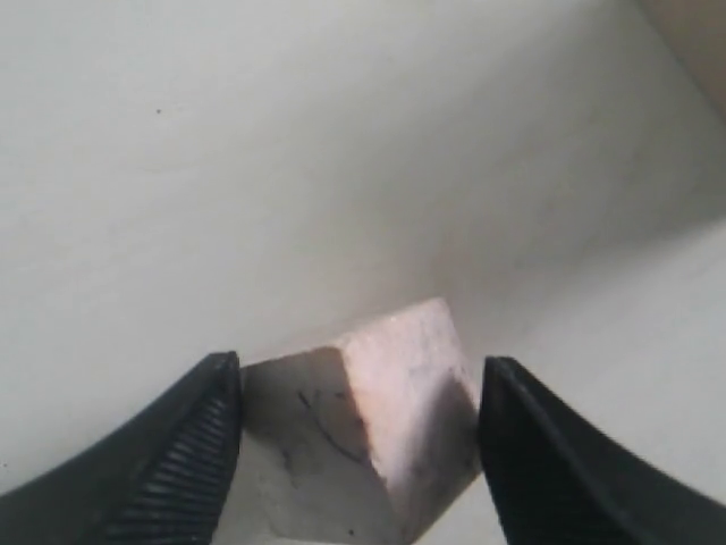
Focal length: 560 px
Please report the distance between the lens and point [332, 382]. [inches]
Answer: 4.1 inches
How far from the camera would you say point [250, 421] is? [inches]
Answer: 4.9 inches
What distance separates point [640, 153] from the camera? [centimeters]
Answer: 15.9 centimeters
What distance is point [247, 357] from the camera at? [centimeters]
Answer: 15.8 centimeters
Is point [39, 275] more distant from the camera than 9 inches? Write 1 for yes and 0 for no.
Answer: 0
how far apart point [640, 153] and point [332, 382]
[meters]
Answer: 0.112 meters
